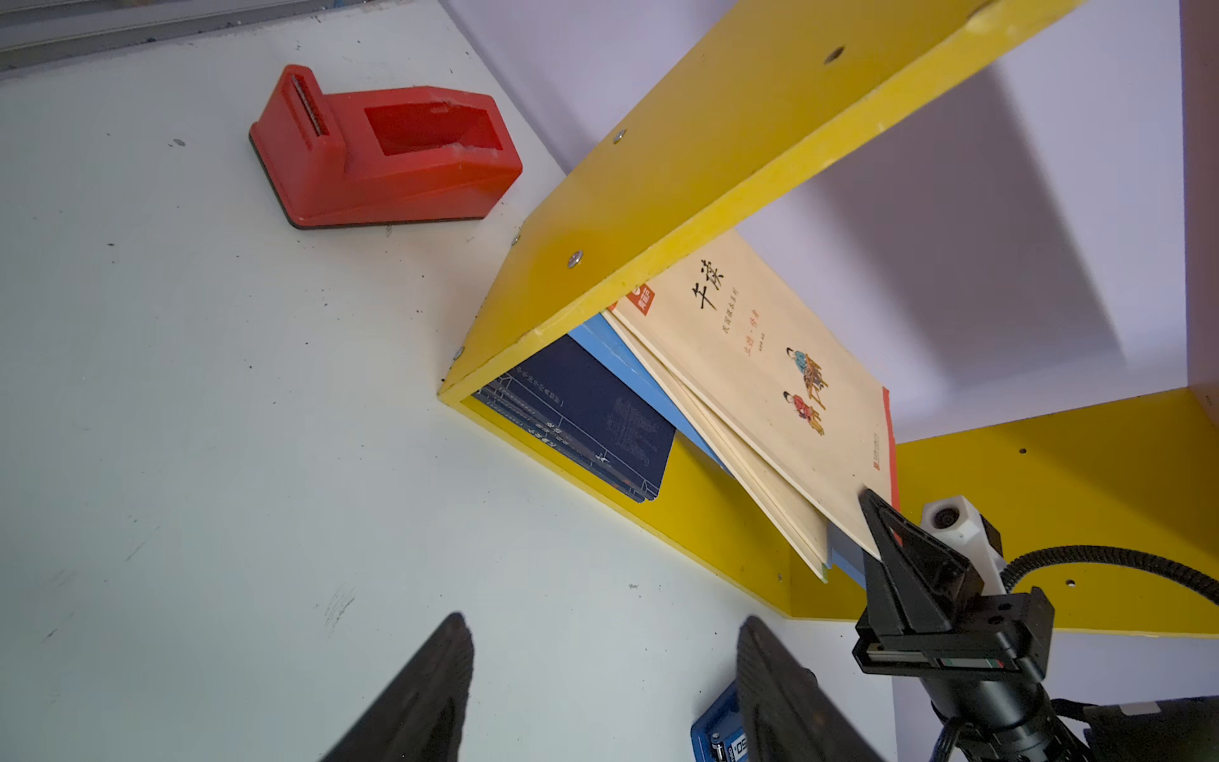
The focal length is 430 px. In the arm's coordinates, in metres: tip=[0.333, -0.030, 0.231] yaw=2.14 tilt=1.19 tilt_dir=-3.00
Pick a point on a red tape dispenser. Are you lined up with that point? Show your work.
Red tape dispenser: pixel (357, 162)
Spot straight below the gripper: (307, 649)
Error right in the image ≈ -0.068 m, ignoring height (the point only appears right of the landing spot because of the viewpoint)
Error up in the image ≈ 0.235 m
Image right, in the arm's axes = (cos(yaw), sin(yaw)) = (cos(2.14), sin(2.14)) = (-0.539, 0.842)
Image up, in the arm's axes = (-sin(yaw), cos(yaw)) = (-0.842, -0.539)
Move = error right * image right + error up * image up = -0.068 * (-0.539, 0.842) + 0.235 * (-0.842, -0.539) = (-0.161, -0.184) m
Target = tip + move = (0.333, -0.030) + (-0.161, -0.184) = (0.172, -0.214) m
Length of the move = sqrt((-0.161)^2 + (-0.184)^2) = 0.244 m
Lined up (within 0.02 m)? 0.244 >= 0.02, so no
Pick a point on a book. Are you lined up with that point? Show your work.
Book: pixel (717, 315)
Spot straight below the gripper: (307, 649)
Error right in the image ≈ 0.145 m
Error up in the image ≈ 0.189 m
Image right, in the arm's axes = (cos(yaw), sin(yaw)) = (cos(2.14), sin(2.14)) = (-0.539, 0.842)
Image up, in the arm's axes = (-sin(yaw), cos(yaw)) = (-0.842, -0.539)
Move = error right * image right + error up * image up = 0.145 * (-0.539, 0.842) + 0.189 * (-0.842, -0.539) = (-0.237, 0.020) m
Target = tip + move = (0.333, -0.030) + (-0.237, 0.020) = (0.096, -0.010) m
Length of the move = sqrt((-0.237)^2 + 0.020^2) = 0.238 m
Lined up (within 0.02 m)? 0.238 >= 0.02, so no
